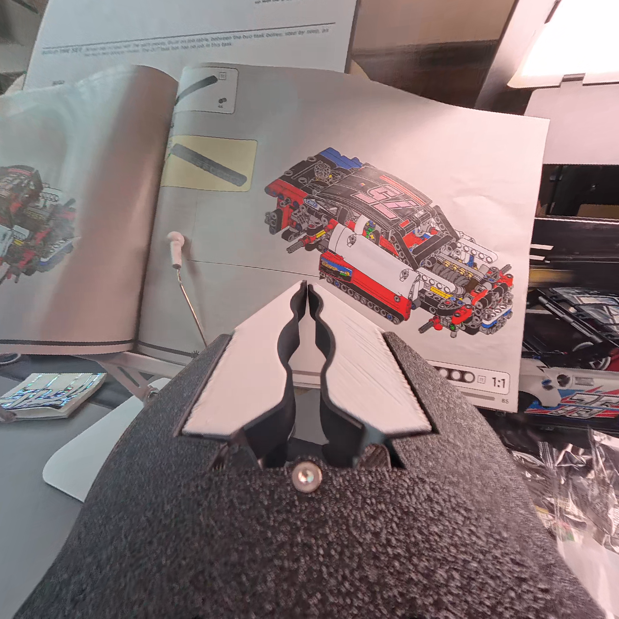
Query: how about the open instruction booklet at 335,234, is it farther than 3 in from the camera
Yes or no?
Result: yes
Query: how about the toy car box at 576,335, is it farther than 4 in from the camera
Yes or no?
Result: yes
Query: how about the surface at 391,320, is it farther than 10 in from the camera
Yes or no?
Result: no
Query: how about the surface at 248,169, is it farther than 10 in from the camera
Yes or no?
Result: no
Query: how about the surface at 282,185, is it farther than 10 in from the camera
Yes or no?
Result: no
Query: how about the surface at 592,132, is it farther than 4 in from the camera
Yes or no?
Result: yes
